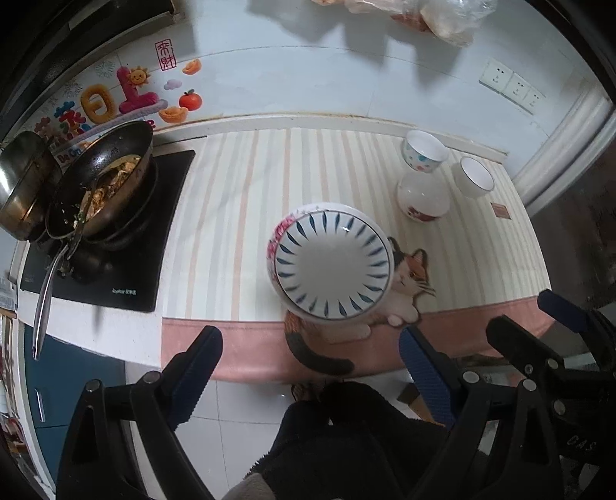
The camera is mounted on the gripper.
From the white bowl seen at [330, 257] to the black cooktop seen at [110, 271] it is 0.452 m.
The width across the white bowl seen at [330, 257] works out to 0.199 m.
